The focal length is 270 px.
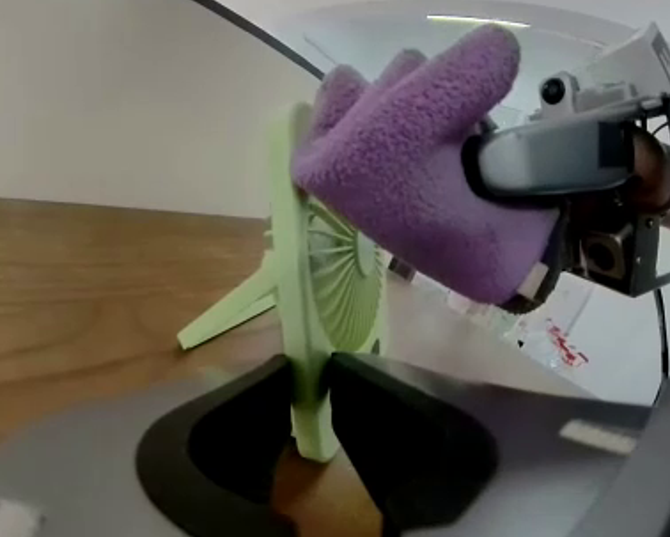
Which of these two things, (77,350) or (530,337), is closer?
(77,350)

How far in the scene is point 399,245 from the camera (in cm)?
9.0

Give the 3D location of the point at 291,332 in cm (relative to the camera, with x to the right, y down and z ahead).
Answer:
(-1.7, 2.6, 10.6)

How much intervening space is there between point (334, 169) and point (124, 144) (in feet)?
0.960

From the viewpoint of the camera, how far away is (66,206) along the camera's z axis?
0.198 meters

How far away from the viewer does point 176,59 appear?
0.207 metres

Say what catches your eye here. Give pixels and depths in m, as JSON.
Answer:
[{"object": "cloth", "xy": [426, 176], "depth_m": 0.076}]

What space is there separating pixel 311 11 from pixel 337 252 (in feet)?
9.960

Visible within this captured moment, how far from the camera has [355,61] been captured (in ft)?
10.751

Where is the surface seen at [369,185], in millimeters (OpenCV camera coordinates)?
(10, -23, 72)

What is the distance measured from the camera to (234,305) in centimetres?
10.9

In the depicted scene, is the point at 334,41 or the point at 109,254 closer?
the point at 109,254

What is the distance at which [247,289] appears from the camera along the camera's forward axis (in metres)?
0.110

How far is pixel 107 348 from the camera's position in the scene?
120mm

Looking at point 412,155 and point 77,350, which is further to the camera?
point 77,350

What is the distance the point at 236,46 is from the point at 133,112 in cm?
15.0

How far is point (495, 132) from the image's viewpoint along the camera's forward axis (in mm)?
83
